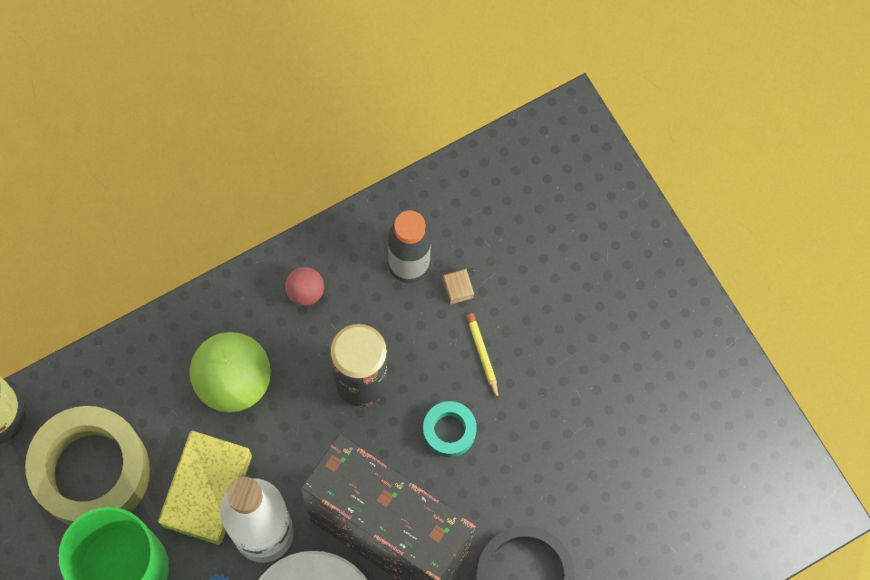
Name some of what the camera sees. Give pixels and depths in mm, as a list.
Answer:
- sponge (203, 487): 1661 mm
- can (359, 364): 1601 mm

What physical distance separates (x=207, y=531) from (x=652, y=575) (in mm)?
444

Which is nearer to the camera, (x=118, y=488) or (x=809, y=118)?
(x=118, y=488)

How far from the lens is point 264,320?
1750mm

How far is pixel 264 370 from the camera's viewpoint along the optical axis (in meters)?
1.678

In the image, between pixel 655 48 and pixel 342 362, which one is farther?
pixel 655 48

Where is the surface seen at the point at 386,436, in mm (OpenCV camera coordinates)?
(-49, 149, 1718)

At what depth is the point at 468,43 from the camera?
2.555m

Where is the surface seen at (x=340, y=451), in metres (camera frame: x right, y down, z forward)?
(-0.085, 0.145, 1.514)

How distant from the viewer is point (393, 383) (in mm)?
1734

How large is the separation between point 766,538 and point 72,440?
0.706 m

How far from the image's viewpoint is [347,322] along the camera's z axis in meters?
1.751

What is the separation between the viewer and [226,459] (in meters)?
1.670

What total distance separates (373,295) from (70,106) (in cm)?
93.3

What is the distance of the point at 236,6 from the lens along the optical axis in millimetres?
2563

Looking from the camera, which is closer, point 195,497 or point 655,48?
point 195,497

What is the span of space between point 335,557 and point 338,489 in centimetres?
16.8

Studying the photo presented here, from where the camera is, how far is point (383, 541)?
1.493m
